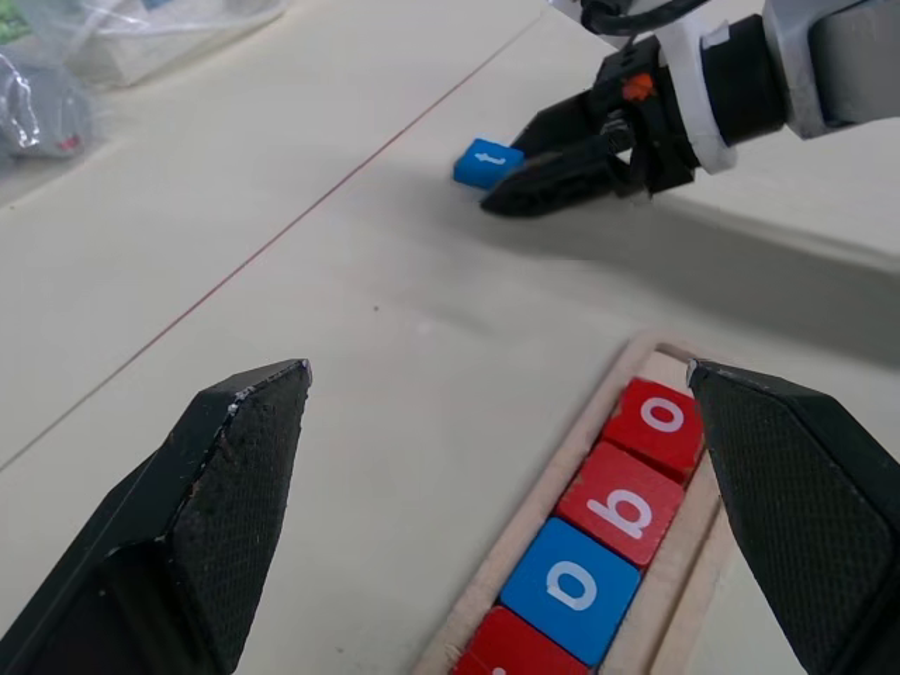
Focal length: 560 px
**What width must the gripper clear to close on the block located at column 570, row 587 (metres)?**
0.031 m

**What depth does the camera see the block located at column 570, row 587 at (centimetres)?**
15.7 cm

